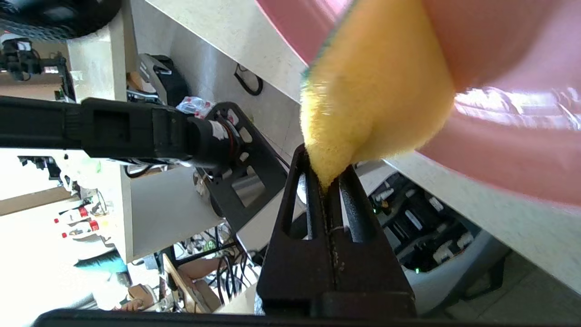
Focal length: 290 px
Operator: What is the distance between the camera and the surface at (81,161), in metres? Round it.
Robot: 1.31 metres
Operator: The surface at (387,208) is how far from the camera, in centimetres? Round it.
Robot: 104 centimetres
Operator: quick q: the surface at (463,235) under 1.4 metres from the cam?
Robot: Yes
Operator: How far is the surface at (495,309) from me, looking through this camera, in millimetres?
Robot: 1082 millimetres
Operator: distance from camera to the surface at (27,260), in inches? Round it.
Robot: 110 inches
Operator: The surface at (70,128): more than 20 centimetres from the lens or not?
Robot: Yes
